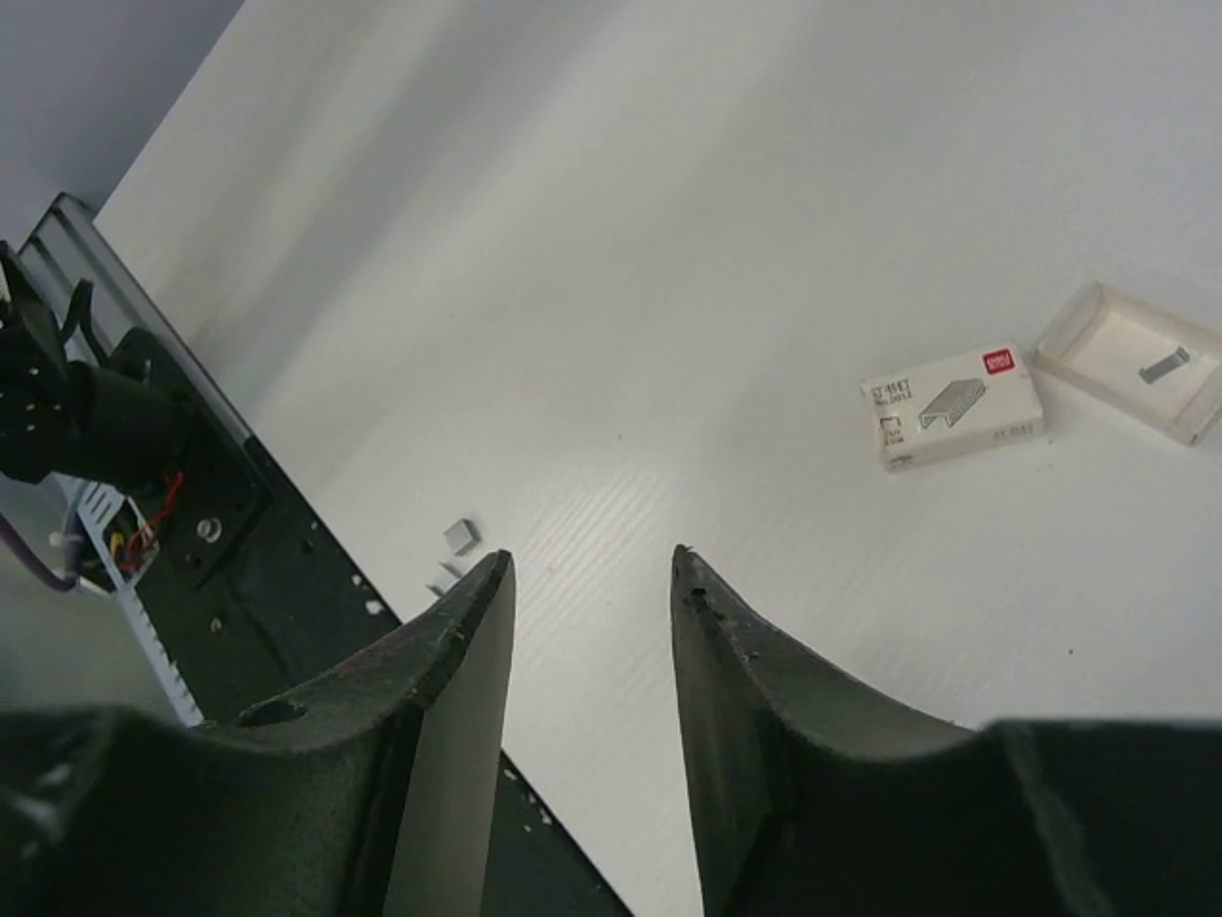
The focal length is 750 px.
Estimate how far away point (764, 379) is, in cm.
30.1
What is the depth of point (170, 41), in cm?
59.9
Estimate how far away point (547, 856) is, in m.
0.290
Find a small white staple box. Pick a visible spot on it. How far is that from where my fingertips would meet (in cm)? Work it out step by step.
Where the fingertips would meet: pixel (592, 566), depth ~ 14.9 cm
Small white staple box: pixel (965, 402), depth ~ 25.1 cm
Forward = object depth - fingertip depth = 25.1 - 14.9 = 10.2 cm
Right of the fingertips ~ 12.3 cm
Down from the fingertips ~ -4.1 cm
Distance = sqrt(forward**2 + right**2 + down**2) = sqrt(10.2**2 + 12.3**2 + (-4.1)**2) = 16.5 cm
